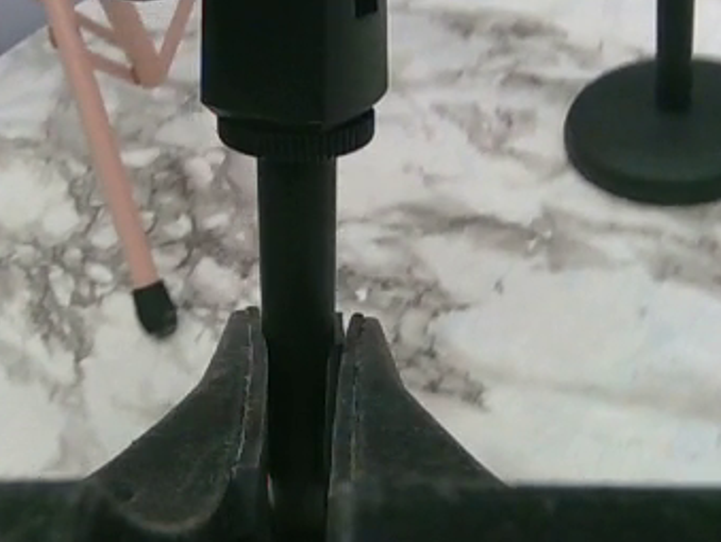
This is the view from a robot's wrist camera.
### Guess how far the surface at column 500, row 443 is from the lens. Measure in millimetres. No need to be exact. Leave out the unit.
337

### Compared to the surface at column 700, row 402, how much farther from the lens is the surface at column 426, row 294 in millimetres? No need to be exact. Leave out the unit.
72

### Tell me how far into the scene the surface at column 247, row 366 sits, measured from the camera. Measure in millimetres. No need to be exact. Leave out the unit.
118

